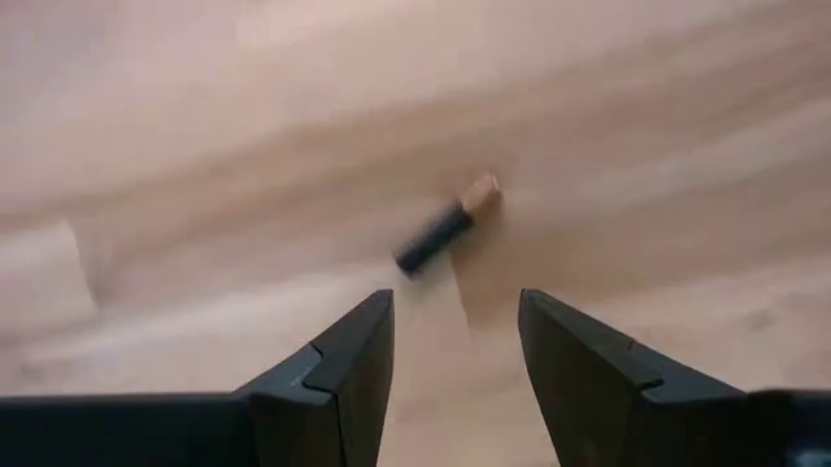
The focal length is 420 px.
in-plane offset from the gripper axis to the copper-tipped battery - right by 0.01 m, then up by 0.01 m
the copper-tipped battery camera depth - 0.15 m
